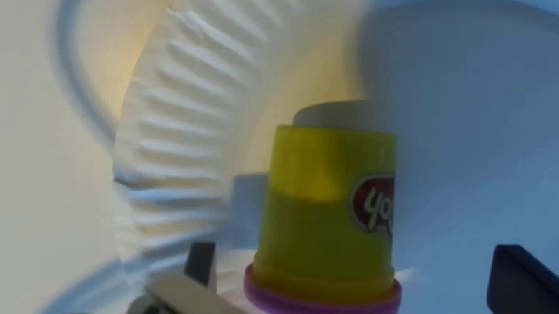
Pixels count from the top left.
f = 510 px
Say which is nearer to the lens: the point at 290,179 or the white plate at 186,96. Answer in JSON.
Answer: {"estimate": "point at 290,179"}
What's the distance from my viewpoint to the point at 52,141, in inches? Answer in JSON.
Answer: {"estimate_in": 7.4}
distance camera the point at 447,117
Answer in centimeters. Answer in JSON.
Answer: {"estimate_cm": 17.4}
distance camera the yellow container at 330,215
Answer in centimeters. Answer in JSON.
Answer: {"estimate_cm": 13.9}
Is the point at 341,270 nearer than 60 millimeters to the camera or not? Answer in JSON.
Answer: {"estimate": false}
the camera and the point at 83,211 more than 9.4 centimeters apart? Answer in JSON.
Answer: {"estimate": true}
